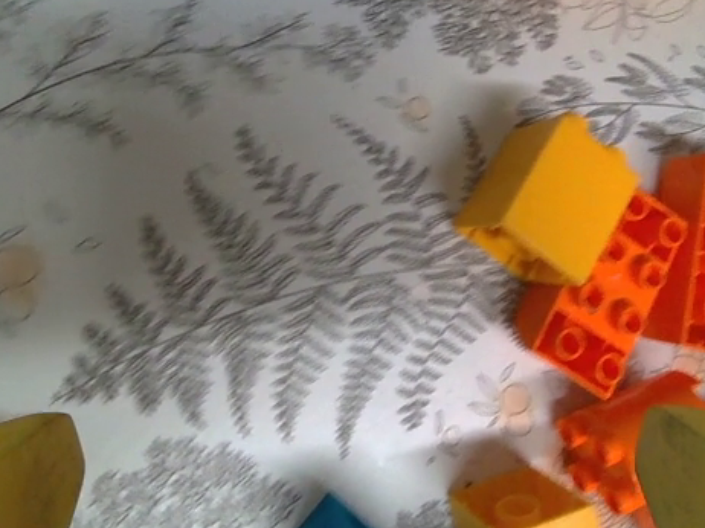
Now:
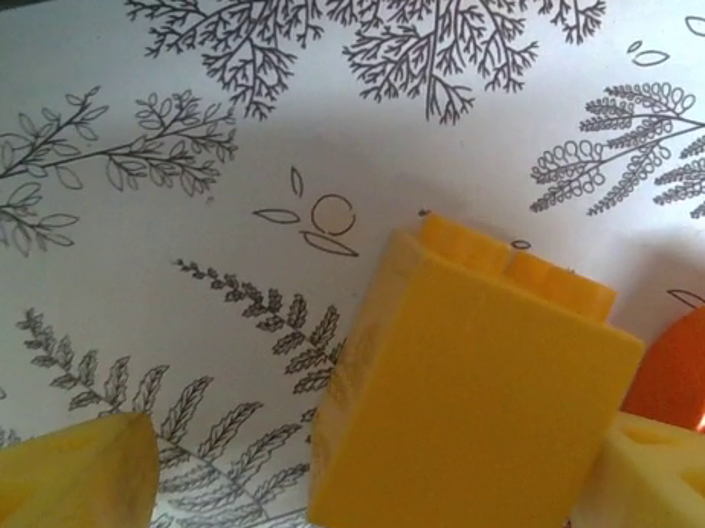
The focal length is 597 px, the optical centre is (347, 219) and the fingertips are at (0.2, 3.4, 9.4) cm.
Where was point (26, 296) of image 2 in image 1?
[245, 117]
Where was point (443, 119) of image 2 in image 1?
[476, 72]
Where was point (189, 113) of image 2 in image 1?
[352, 38]
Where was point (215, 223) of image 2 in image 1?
[356, 99]
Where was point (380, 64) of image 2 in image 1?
[450, 37]
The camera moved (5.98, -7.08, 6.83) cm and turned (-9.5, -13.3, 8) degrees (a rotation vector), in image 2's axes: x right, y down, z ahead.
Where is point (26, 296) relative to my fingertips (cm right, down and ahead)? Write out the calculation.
Match in image 1: (245, 117)
Lens distortion: small
Without the rotation = (245, 117) rotated by (9.5, 13.3, -8) degrees = (363, 20)
Shift in x = 363 − 26 = 337 px
Pixels from centre = 363 − 347 = 16 px
Depth = (focal length × move right − pixels from centre × move ahead) / shift = (597 × 5.98 − 16 × 6.83) / 337 = (3570.06 − 109.28) / 337 = 3460.78 / 337 = 10.3 cm
Right of the camera = (x − centre x) × depth / focal length = (26 − 347) × 10.3 / 597 = -5.5 cm
Down from the camera = (y − centre y) × depth / focal length = (296 − 219) × 10.3 / 597 = 1.3 cm
Offset = (right, down, depth) − fingertips = (-5.5, 1.3, 10.3) − (0.2, 3.4, 9.4) = (-5.7, -2.1, 0.9) cm
Would closing now pinch that exact spot? no
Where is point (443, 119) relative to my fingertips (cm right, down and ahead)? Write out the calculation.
Match in image 1: (476, 72)
Lens distortion: small
Without the rotation = (476, 72) rotated by (9.5, 13.3, -8) degrees = (612, -86)
Shift in y = -86 − 119 = -205 px
Pixels from centre = -86 − 219 = -305 px
Depth = (focal length × move down − pixels from centre × move ahead) / shift = (597 × (-7.08) − (-305) × 6.83) / (-205) = (-4226.76 − (-2083.15)) / (-205) = -2143.61 / (-205) = 10.5 cm
Right of the camera = (x − centre x) × depth / focal length = (443 − 347) × 10.5 / 597 = 1.7 cm
Down from the camera = (y − centre y) × depth / focal length = (119 − 219) × 10.5 / 597 = -1.8 cm
Offset = (right, down, depth) − fingertips = (1.7, -1.8, 10.5) − (0.2, 3.4, 9.4) = (1.5, -5.2, 1.1) cm
Would closing now pinch that exact spot? no
